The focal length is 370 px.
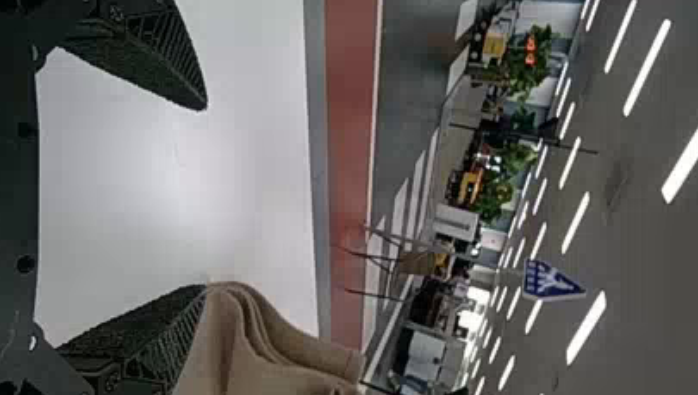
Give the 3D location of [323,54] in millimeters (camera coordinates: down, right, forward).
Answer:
(-824, -148, 2143)

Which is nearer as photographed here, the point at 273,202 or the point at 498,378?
the point at 273,202

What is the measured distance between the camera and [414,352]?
331.14 inches

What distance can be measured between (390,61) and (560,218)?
590.0cm

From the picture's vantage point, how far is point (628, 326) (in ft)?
12.284

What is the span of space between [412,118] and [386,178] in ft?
3.270

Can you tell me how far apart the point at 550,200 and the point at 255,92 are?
9.496 metres

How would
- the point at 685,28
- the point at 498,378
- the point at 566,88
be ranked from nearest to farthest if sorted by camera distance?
the point at 685,28 → the point at 498,378 → the point at 566,88

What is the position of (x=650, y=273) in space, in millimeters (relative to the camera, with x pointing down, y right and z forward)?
(738, 2934, 3572)

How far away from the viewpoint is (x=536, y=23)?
1096.5 centimetres

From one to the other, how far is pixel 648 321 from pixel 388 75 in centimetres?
330.7

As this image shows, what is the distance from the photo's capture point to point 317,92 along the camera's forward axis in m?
2.195

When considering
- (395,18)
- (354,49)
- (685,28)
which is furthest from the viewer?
(685,28)

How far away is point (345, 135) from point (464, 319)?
870.7 cm

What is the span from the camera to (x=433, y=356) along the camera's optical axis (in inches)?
327.51

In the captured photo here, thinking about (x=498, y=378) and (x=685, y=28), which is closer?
(x=685, y=28)

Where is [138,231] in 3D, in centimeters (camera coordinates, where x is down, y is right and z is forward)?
(2.7, -16.7, 29.6)

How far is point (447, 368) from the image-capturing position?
28.289 feet

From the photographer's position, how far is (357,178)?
3.260 meters

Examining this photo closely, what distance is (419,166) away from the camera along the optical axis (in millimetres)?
5832

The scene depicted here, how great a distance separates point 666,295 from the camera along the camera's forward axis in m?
3.226

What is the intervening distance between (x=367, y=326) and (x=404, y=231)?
151.3 cm

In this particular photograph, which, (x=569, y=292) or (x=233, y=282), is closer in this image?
(x=233, y=282)
